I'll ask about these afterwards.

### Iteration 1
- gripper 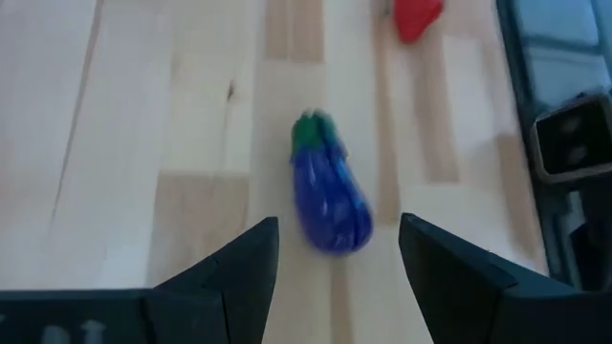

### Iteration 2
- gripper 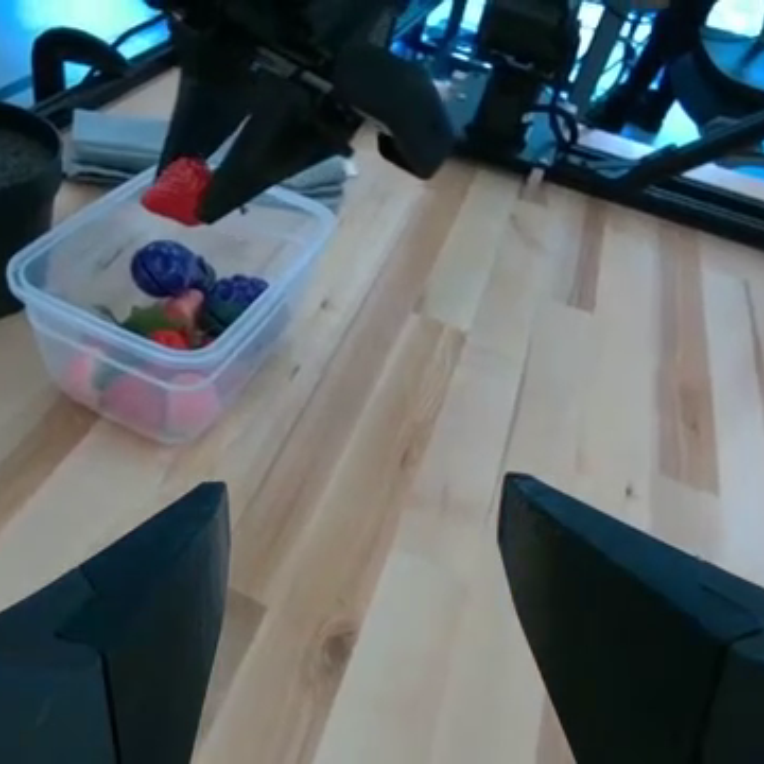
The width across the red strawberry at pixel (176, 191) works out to 25 millimeters.
